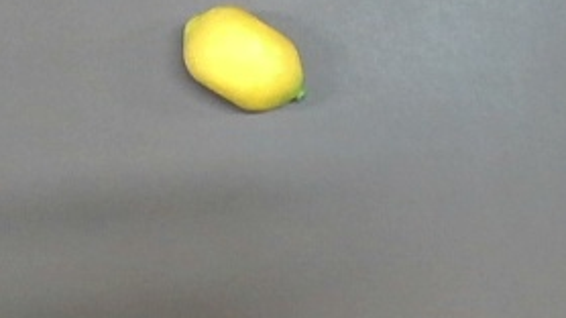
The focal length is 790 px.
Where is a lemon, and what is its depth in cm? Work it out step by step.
Position in the image: (243, 60)
Endpoints: (186, 23), (301, 97)
Span in pixels = √((301 - 186)² + (97 - 23)²) = 137 px
Actual span ≈ 9.3 cm
Distance = focal length × actual span / span in pixels = 790 × 9.3 / 137 = 53.6 cm
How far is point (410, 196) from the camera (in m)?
0.583
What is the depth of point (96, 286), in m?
0.602
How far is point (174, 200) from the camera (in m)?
0.591
